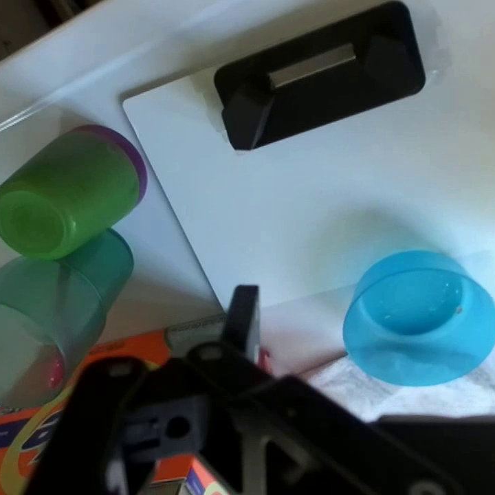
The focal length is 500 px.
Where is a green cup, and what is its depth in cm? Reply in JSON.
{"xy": [74, 188], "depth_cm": 32.5}
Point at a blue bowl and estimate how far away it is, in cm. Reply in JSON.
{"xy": [416, 316], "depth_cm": 43.8}
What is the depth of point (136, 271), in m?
0.450
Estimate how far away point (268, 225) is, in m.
0.411
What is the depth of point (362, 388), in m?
0.451
